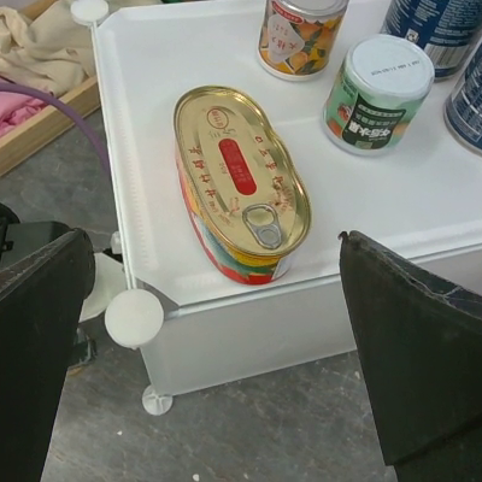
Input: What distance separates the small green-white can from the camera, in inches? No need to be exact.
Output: Approximately 13 inches.
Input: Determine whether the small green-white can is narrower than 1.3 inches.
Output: No
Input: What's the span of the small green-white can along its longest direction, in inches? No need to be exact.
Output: 4 inches, roughly.
